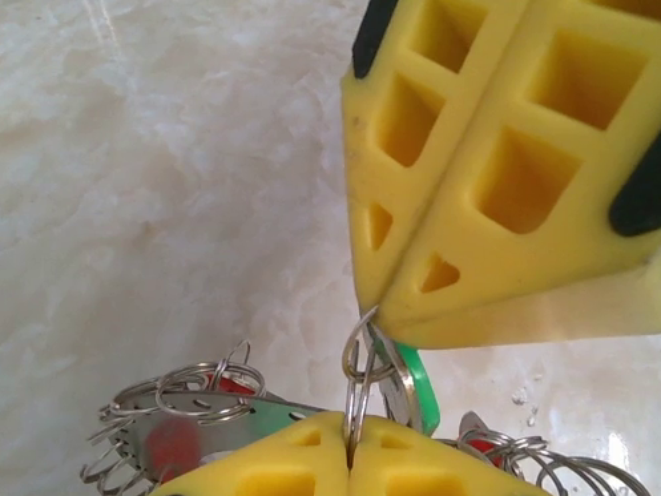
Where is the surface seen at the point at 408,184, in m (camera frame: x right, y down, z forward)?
(0.010, -0.008, 0.068)

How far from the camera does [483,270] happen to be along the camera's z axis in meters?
0.059

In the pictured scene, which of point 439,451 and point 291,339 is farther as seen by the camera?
point 291,339

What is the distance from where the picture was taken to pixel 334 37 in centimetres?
41.6

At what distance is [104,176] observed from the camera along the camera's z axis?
32.6cm

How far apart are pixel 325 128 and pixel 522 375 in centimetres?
20.0

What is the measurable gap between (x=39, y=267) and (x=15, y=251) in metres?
0.019

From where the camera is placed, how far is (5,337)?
0.261m

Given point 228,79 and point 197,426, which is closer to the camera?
point 197,426

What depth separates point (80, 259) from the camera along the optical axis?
0.947 feet

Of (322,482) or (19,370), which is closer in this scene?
(322,482)

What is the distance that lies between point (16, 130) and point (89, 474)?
0.781 ft

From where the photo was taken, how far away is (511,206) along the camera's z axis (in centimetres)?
6.4

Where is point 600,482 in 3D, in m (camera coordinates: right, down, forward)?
(0.117, 0.101, 0.220)

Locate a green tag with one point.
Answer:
[419, 387]

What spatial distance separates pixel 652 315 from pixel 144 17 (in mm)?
460

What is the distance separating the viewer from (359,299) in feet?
0.247

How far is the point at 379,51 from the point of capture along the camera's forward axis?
0.072 metres

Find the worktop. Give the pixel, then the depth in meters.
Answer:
(129, 168), 0.330 meters
